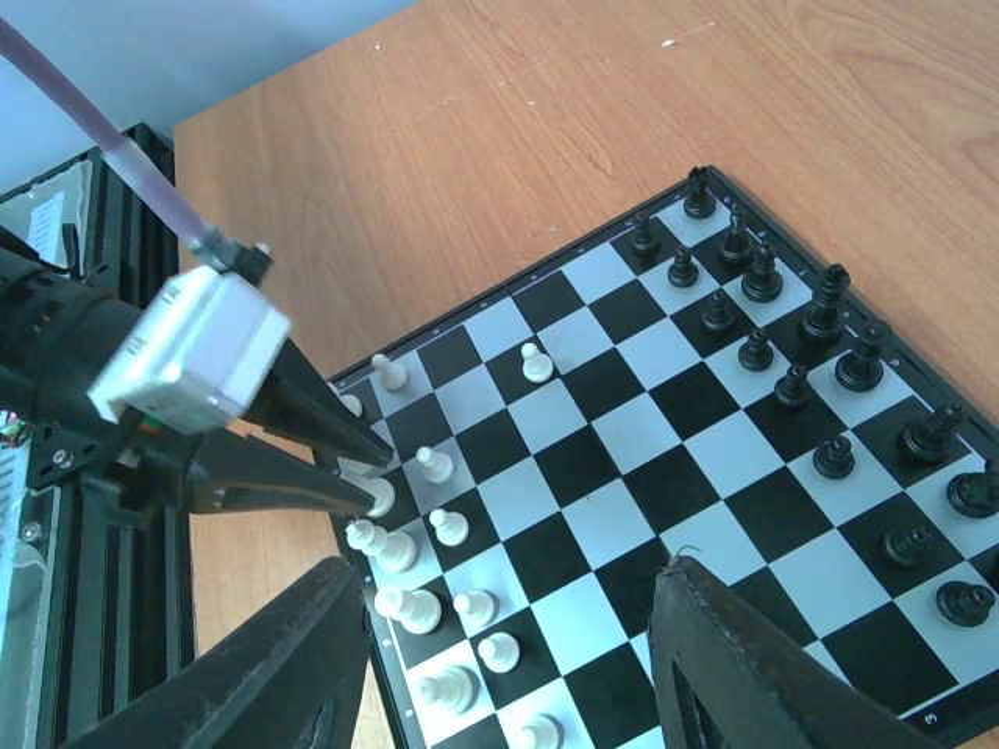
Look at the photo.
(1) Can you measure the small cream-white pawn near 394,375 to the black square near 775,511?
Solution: Approx. 20.4 cm
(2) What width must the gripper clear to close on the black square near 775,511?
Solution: Approx. 3.1 cm
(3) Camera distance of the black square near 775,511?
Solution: Approx. 25.8 cm
